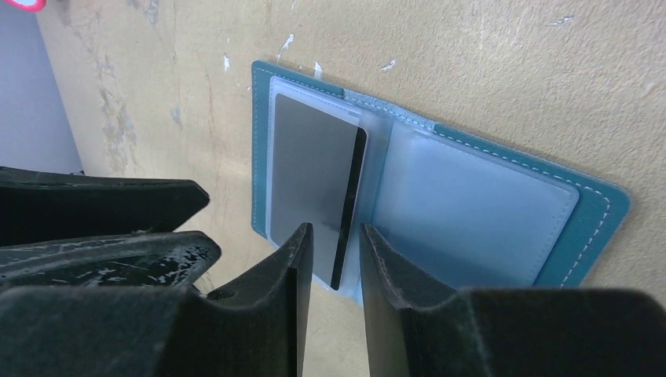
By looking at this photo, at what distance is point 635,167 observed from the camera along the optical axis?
8.9cm

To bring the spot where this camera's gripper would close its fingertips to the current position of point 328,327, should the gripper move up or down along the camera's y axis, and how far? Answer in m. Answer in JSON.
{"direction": "down", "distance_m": 0.066}

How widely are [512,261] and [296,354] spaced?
0.076 metres

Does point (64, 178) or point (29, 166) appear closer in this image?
point (64, 178)

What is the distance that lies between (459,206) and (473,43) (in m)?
0.054

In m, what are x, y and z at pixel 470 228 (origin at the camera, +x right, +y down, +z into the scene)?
(0.046, 0.012, 0.120)

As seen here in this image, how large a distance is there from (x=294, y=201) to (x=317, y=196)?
0.74 inches

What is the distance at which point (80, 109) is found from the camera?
419mm

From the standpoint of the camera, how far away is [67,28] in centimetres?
35.5

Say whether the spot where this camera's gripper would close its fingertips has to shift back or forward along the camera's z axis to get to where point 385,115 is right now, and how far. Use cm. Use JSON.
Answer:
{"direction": "back", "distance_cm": 1.9}

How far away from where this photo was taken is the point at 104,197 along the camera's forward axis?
0.139 metres

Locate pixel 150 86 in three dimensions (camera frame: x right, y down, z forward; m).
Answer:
(-0.149, -0.084, 0.266)

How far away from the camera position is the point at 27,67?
462 mm

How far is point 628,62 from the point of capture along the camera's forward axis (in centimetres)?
8.4

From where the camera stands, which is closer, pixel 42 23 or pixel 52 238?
pixel 52 238

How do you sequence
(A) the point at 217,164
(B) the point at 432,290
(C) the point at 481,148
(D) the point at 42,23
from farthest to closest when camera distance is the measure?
(D) the point at 42,23
(A) the point at 217,164
(C) the point at 481,148
(B) the point at 432,290

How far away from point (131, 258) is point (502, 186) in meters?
0.121

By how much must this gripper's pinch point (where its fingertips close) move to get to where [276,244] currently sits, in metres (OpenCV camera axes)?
(-0.036, 0.015, 0.053)

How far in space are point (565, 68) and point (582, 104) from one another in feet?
0.036

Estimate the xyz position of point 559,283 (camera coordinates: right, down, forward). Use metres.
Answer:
(0.070, 0.028, 0.107)

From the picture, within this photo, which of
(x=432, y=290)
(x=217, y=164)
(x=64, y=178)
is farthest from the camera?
(x=217, y=164)

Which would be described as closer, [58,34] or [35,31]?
[58,34]

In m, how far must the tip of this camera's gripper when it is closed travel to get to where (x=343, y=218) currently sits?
0.008

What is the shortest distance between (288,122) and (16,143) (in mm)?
538

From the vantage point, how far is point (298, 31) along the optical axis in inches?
5.90

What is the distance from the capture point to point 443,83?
116mm

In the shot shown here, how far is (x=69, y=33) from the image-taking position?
1.160ft
